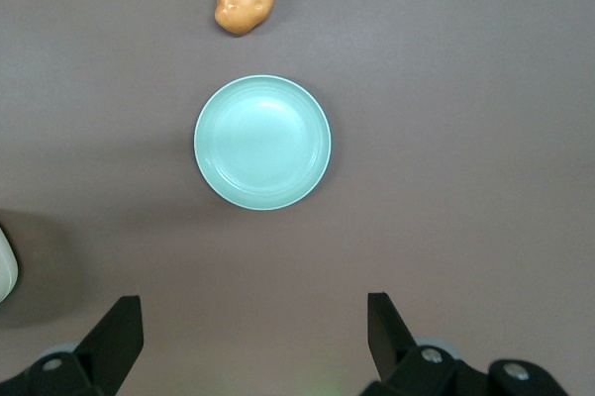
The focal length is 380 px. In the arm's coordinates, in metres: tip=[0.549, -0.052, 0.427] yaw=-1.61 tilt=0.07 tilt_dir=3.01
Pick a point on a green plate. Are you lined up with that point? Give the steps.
Green plate: pixel (261, 133)
Going straight down, the gripper lands at: (278, 139)
Offset right in the picture ~ -0.025 m
Offset up in the picture ~ 0.010 m
Picture right, in the arm's axes = (cos(yaw), sin(yaw)) = (cos(-1.61), sin(-1.61)) = (-0.039, -0.999)
Picture up, in the arm's axes = (-sin(yaw), cos(yaw)) = (0.999, -0.039)
Move = offset right * picture right + offset up * picture up = -0.025 * (-0.039, -0.999) + 0.010 * (0.999, -0.039) = (0.011, 0.025) m
New position = tip + move = (0.549, -0.052) + (0.011, 0.025) = (0.560, -0.027) m
Length of the move = sqrt(0.011**2 + 0.025**2) = 0.027 m
Lined up (within 0.02 m)? 0.027 >= 0.02, so no
